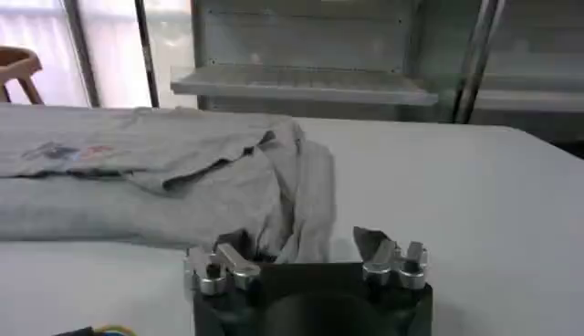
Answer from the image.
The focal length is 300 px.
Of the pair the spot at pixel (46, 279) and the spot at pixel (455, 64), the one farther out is the spot at pixel (455, 64).
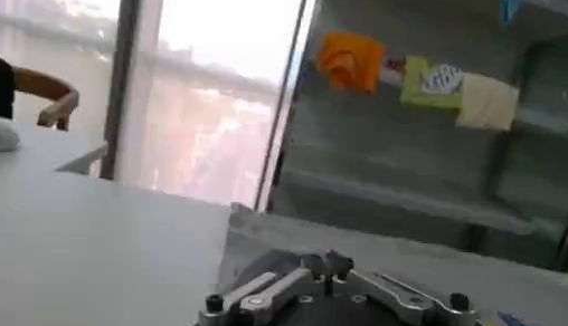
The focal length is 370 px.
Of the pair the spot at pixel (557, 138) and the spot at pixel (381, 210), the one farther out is the spot at pixel (381, 210).
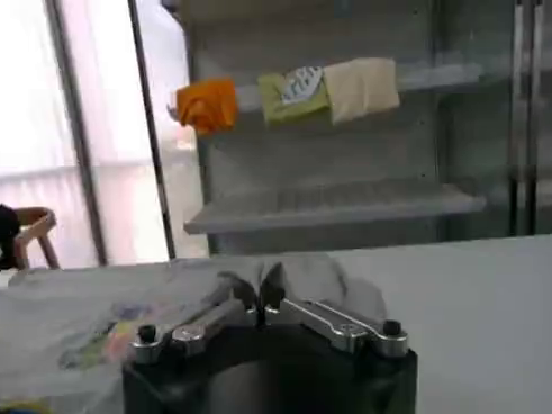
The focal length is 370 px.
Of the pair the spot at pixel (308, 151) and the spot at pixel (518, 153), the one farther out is the spot at pixel (308, 151).
